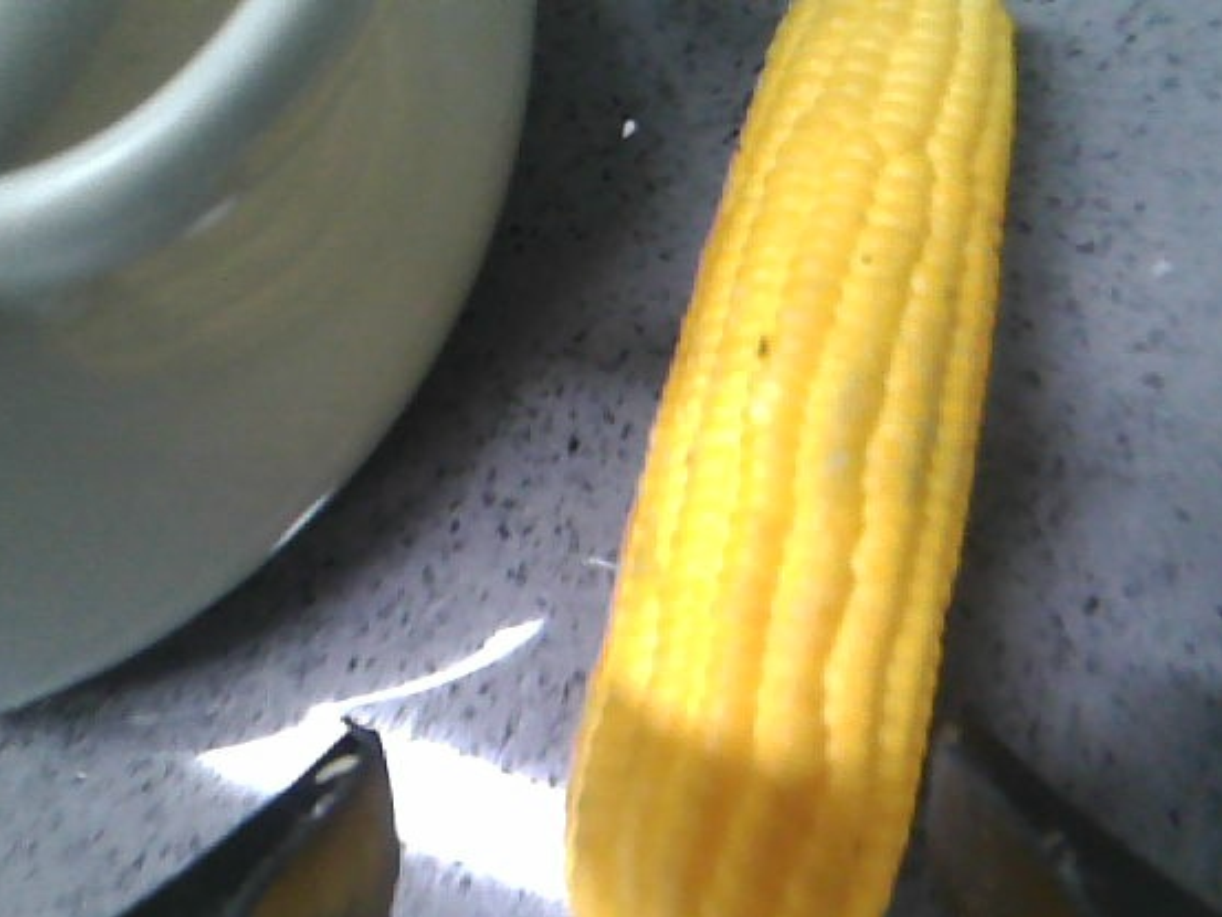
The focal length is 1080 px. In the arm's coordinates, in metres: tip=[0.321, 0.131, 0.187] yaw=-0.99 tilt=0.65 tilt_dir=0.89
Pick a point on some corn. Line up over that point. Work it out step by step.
Corn: pixel (807, 555)
Spot straight below the gripper: (712, 798)
Offset right in the image: about 0.014 m
Offset up in the image: about 0.031 m
Image right, in the arm's axes = (cos(yaw), sin(yaw)) = (cos(-0.99), sin(-0.99)) = (0.549, -0.836)
Image up, in the arm's axes = (-sin(yaw), cos(yaw)) = (0.836, 0.549)
Move = offset right * image right + offset up * image up = 0.014 * (0.549, -0.836) + 0.031 * (0.836, 0.549) = (0.034, 0.005) m
Target = tip + move = (0.321, 0.131) + (0.034, 0.005) = (0.355, 0.136) m
Distance to move = sqrt(0.034^2 + 0.005^2) = 0.034 m
Lined up to begin with (within 0.02 m)? 0.034 >= 0.02, so no
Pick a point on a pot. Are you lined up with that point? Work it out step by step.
Pot: pixel (169, 332)
Spot straight below the gripper: (712, 798)
Offset right in the image: about -0.076 m
Offset up in the image: about 0.069 m
Image right, in the arm's axes = (cos(yaw), sin(yaw)) = (cos(-0.99), sin(-0.99)) = (0.549, -0.836)
Image up, in the arm's axes = (-sin(yaw), cos(yaw)) = (0.836, 0.549)
Move = offset right * image right + offset up * image up = -0.076 * (0.549, -0.836) + 0.069 * (0.836, 0.549) = (0.016, 0.101) m
Target = tip + move = (0.321, 0.131) + (0.016, 0.101) = (0.337, 0.232) m
Distance to move = sqrt(0.016^2 + 0.101^2) = 0.102 m
Lined up (within 0.02 m)? 0.102 >= 0.02, so no
